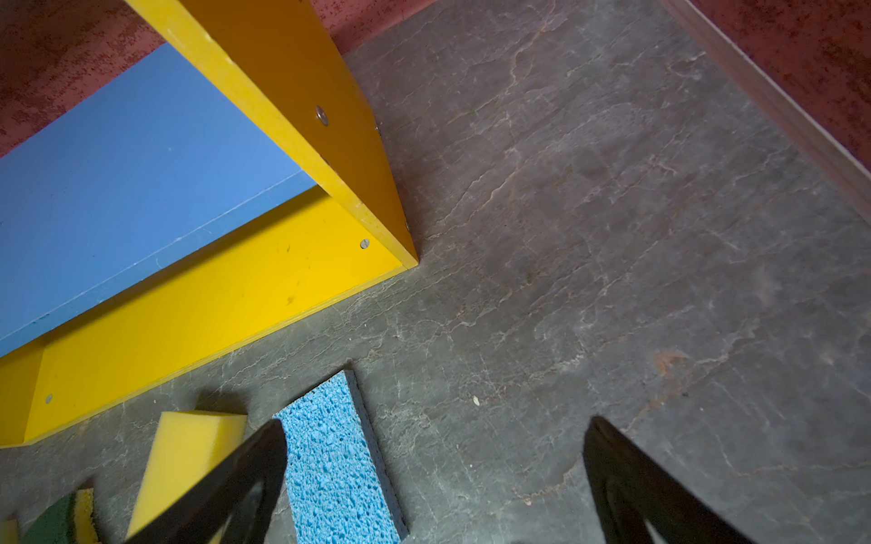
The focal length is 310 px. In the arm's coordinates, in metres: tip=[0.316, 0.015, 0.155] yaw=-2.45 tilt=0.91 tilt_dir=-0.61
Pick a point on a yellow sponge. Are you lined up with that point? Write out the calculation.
Yellow sponge: pixel (198, 437)
Going straight down, the gripper lands at: (495, 421)
Gap right in the picture ≈ -0.247 m
Gap up in the picture ≈ -0.016 m
Picture right, in the arm's axes = (cos(yaw), sin(yaw)) = (cos(-2.45), sin(-2.45)) = (-0.770, -0.638)
Picture up, in the arm's axes = (-sin(yaw), cos(yaw)) = (0.638, -0.770)
Move = gap right × picture right + gap up × picture up = -0.247 × (-0.770, -0.638) + (-0.016) × (0.638, -0.770) = (0.180, 0.170) m
Target = tip + move = (0.316, 0.015) + (0.180, 0.170) = (0.496, 0.185) m
Length of the move = √(0.180² + 0.170²) = 0.248 m
Lined up (within 0.02 m)? 0.248 ≥ 0.02, so no
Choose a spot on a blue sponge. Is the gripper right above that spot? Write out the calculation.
Blue sponge: pixel (340, 492)
Going straight down, the gripper lands at: (495, 421)
Gap right in the picture ≈ -0.116 m
Gap up in the picture ≈ -0.047 m
Picture right, in the arm's axes = (cos(yaw), sin(yaw)) = (cos(-2.45), sin(-2.45)) = (-0.770, -0.638)
Picture up, in the arm's axes = (-sin(yaw), cos(yaw)) = (0.638, -0.770)
Move = gap right × picture right + gap up × picture up = -0.116 × (-0.770, -0.638) + (-0.047) × (0.638, -0.770) = (0.059, 0.110) m
Target = tip + move = (0.316, 0.015) + (0.059, 0.110) = (0.375, 0.125) m
Length of the move = √(0.059² + 0.110²) = 0.125 m
Lined up (within 0.02 m)? 0.125 ≥ 0.02, so no
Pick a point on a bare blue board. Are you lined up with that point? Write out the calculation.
Bare blue board: pixel (155, 168)
Going straight down, the gripper lands at: (495, 421)
Gap right in the picture ≈ -0.184 m
Gap up in the picture ≈ 0.137 m
Picture right, in the arm's axes = (cos(yaw), sin(yaw)) = (cos(-2.45), sin(-2.45)) = (-0.770, -0.638)
Picture up, in the arm's axes = (-sin(yaw), cos(yaw)) = (0.638, -0.770)
Move = gap right × picture right + gap up × picture up = -0.184 × (-0.770, -0.638) + 0.137 × (0.638, -0.770) = (0.229, 0.012) m
Target = tip + move = (0.316, 0.015) + (0.229, 0.012) = (0.545, 0.027) m
Length of the move = √(0.229² + 0.012²) = 0.229 m
Lined up (within 0.02 m)? 0.229 ≥ 0.02, so no
